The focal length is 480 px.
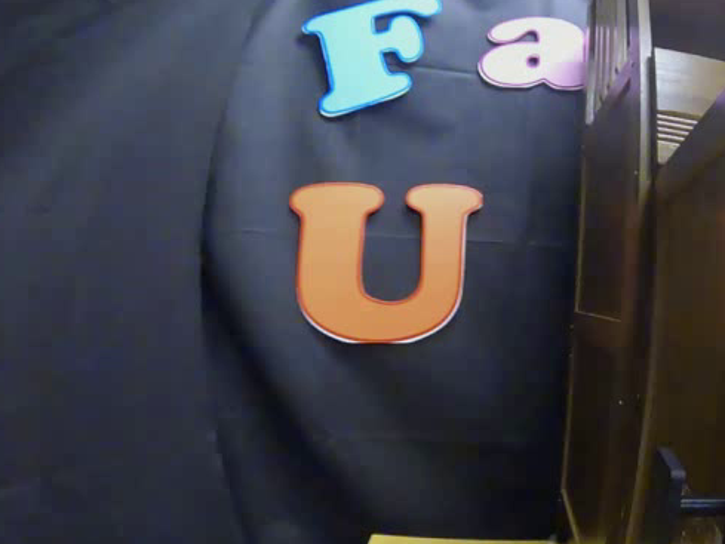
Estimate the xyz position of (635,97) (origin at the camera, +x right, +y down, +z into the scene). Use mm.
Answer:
(211, -185, 337)

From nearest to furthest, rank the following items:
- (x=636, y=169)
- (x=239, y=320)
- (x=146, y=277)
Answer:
1. (x=636, y=169)
2. (x=146, y=277)
3. (x=239, y=320)

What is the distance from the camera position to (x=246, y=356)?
0.732m

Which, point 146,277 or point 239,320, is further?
point 239,320

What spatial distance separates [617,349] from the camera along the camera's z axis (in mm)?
335

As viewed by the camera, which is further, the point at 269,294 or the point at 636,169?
the point at 269,294

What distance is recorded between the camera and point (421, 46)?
776 millimetres

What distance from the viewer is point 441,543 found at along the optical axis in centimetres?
63.2

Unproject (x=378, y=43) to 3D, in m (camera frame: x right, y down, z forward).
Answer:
(-0.015, -0.466, 0.775)

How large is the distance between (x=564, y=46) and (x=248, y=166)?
0.590 metres

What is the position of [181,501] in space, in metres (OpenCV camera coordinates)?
(-0.288, 0.330, 0.571)

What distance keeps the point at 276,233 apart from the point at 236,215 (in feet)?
0.246

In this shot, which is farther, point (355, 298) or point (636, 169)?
point (355, 298)

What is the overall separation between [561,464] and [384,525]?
1.077 ft

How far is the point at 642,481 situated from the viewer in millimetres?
278

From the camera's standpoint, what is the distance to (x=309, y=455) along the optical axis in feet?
2.376

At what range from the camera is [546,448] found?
0.664m

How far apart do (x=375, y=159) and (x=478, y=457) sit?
22.48 inches

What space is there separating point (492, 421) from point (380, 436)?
0.183 metres

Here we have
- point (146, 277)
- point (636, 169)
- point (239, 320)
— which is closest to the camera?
point (636, 169)

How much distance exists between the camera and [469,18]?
78.1 cm

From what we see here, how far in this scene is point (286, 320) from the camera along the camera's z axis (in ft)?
2.394

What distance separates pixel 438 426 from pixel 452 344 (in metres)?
0.149
